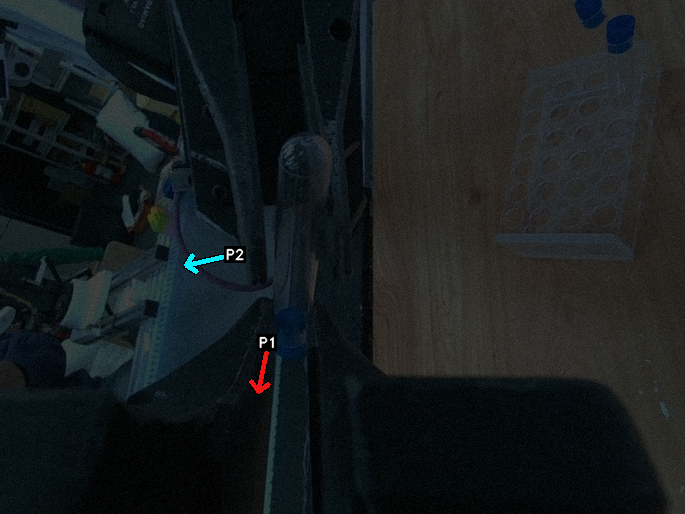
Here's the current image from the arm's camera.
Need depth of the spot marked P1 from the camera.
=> around 9.6 cm
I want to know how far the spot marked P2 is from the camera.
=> around 78.8 cm
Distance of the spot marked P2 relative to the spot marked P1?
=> around 73.8 cm
